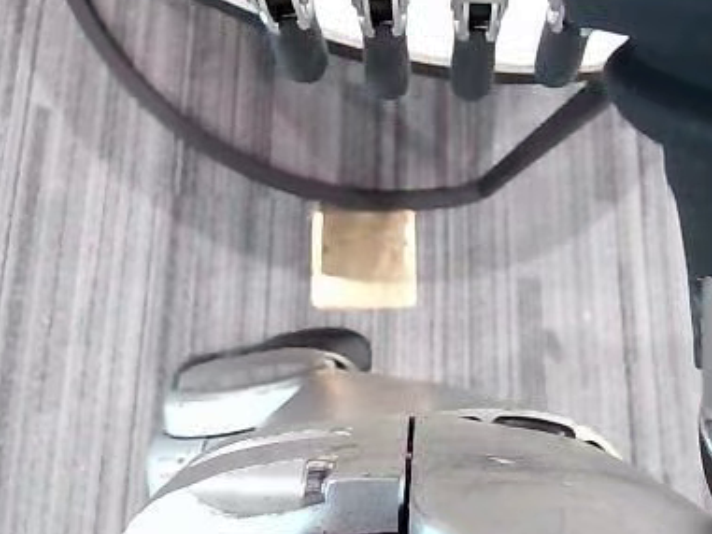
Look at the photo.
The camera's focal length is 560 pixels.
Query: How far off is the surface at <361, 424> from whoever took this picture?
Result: The depth is 15.6 cm.
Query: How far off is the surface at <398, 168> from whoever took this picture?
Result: The depth is 61.3 cm.
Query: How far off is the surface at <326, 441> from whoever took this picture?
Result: The depth is 14.5 cm.
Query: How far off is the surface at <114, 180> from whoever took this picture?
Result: The depth is 59.8 cm.
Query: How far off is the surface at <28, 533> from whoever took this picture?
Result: The depth is 55.1 cm.
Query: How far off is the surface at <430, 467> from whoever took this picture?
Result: The depth is 12.9 cm.
